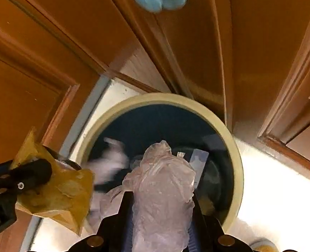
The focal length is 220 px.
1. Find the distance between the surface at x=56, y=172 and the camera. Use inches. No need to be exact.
Around 6 inches.
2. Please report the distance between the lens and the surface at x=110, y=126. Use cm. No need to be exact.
Around 33 centimetres.
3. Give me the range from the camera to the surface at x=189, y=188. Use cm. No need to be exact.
Around 11 centimetres.
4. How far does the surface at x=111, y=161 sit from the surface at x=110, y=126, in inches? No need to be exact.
Around 3 inches.
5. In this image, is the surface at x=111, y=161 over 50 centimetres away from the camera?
No.
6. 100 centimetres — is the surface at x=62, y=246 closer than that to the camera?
Yes.
